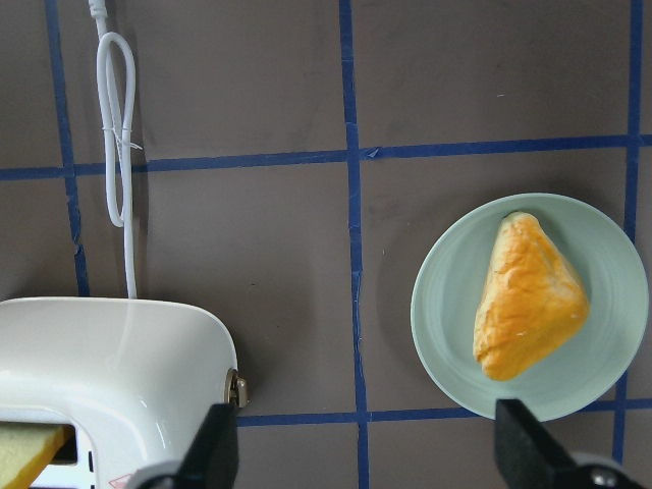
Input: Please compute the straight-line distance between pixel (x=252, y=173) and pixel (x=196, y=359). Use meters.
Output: The Euclidean distance from pixel (x=252, y=173) to pixel (x=196, y=359) measures 0.159 m.
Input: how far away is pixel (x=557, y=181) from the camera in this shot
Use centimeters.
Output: The range from the camera to pixel (x=557, y=181) is 40.0 cm.
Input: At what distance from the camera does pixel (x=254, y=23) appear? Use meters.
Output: In this image, the depth of pixel (x=254, y=23) is roughly 0.384 m.
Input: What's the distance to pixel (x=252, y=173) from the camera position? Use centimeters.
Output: Pixel (x=252, y=173) appears at a camera distance of 40.3 cm.
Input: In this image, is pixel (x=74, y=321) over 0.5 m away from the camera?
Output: no
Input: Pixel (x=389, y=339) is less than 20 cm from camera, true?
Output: no
